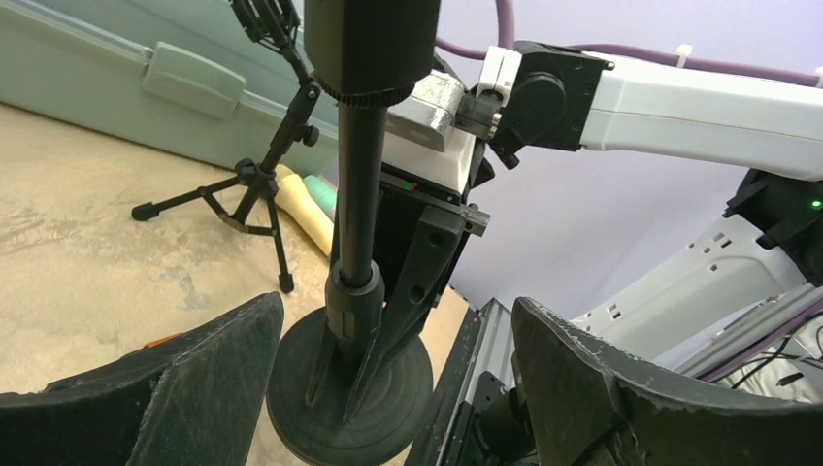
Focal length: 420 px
Which direction should the tripod at (270, 28) be pushed, toward the camera or away from the camera, so it ends up the same distance from the lens as the cream microphone at (292, 199)?
A) away from the camera
B) toward the camera
-> A
With one ping from a sonar on the camera, would it pick up the echo off the cream microphone at (292, 199) after the one off the tripod at (270, 28)?
A) no
B) yes
-> B
